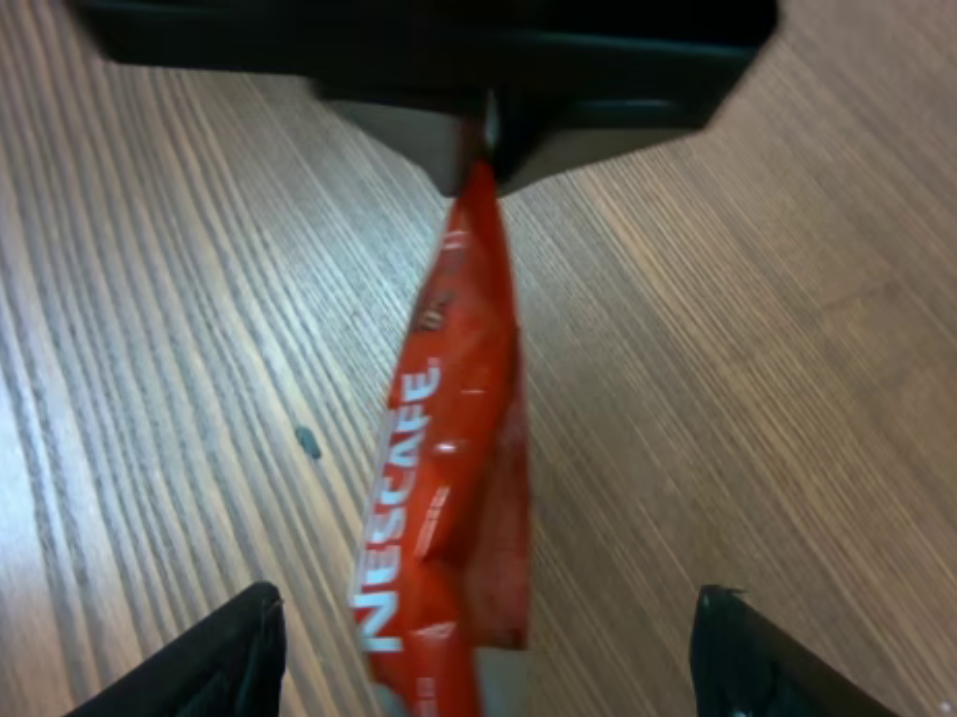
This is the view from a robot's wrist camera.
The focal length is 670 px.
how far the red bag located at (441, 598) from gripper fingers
0.3in.
